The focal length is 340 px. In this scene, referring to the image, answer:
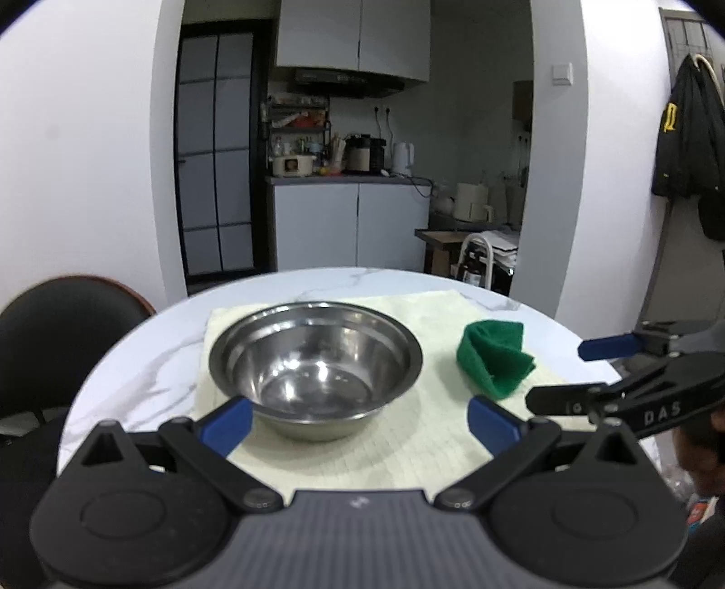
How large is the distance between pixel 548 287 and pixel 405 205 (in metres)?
1.209

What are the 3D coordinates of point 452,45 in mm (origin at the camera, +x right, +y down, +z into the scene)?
(780, -2251, 1965)

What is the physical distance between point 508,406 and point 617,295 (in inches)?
54.79

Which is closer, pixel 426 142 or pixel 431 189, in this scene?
pixel 431 189

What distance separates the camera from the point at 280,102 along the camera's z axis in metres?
1.845

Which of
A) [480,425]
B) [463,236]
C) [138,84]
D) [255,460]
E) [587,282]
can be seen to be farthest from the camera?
[463,236]

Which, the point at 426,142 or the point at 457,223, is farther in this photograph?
the point at 426,142

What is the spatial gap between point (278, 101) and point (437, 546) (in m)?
2.394

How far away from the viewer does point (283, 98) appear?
1849mm

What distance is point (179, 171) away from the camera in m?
1.930

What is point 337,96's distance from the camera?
197.1 cm

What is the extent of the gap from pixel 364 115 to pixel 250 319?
2.369 metres

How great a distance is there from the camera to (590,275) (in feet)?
3.347

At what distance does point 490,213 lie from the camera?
2.028m

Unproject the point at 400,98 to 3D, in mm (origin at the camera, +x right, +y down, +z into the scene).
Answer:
(328, -1680, 2122)

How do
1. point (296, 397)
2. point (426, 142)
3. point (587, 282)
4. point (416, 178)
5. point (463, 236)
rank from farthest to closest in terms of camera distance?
point (426, 142) > point (416, 178) > point (463, 236) > point (587, 282) > point (296, 397)

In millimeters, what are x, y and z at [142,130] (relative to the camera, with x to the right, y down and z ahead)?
(-396, -351, 447)

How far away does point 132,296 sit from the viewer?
1.678 ft

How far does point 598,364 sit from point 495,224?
1.970 meters

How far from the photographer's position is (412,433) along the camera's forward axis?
235mm

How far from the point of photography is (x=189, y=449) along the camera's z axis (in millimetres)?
70

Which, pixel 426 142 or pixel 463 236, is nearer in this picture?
pixel 463 236

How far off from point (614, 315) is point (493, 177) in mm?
1393
